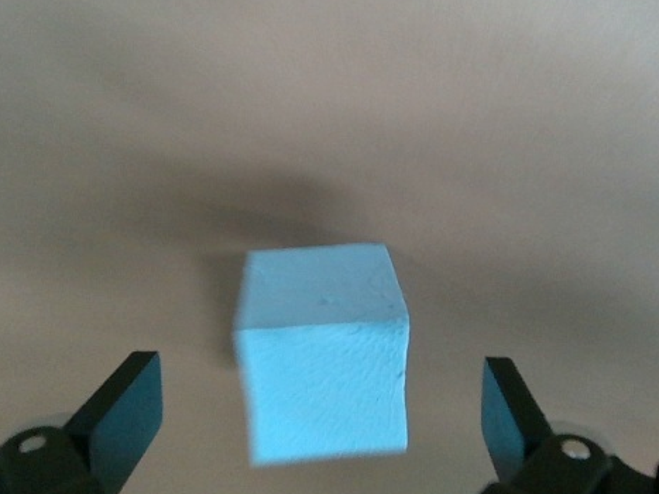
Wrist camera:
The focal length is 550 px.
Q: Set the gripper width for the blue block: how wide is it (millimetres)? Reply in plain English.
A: 48 millimeters, roughly.
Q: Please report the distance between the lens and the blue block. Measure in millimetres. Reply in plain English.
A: It's about 154 millimeters away.
